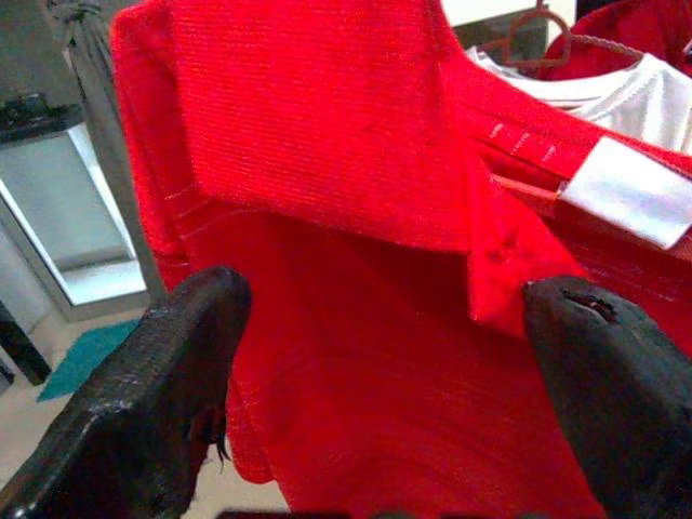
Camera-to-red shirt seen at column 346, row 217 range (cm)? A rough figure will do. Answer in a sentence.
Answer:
The depth is 9 centimeters.
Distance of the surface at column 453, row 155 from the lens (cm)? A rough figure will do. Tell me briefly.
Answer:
9 centimeters from the camera.
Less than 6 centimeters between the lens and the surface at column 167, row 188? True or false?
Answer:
false
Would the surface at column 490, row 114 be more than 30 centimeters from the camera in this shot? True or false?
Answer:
false
